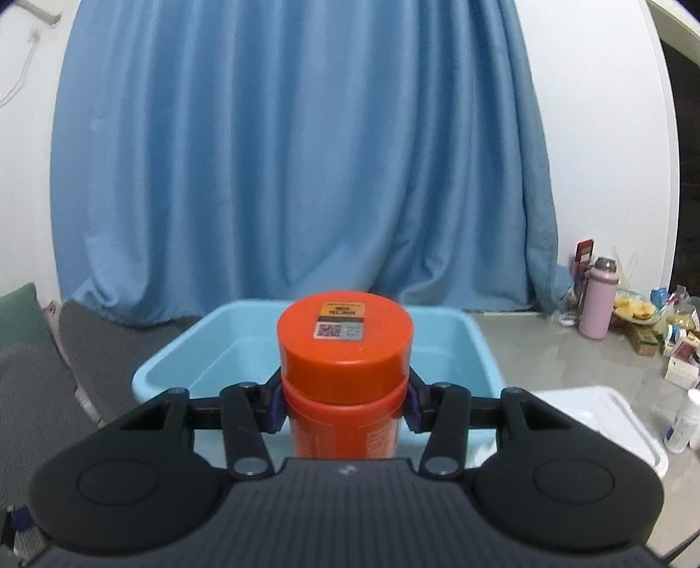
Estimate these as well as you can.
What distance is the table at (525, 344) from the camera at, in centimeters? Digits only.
64.1
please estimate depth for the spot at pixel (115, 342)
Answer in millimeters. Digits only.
700
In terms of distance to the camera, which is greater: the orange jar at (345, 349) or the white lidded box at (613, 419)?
white lidded box
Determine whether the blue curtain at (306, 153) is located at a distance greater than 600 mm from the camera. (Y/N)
Y
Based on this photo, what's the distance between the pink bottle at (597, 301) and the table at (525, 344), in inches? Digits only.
8.7
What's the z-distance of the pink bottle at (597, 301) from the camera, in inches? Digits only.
23.8
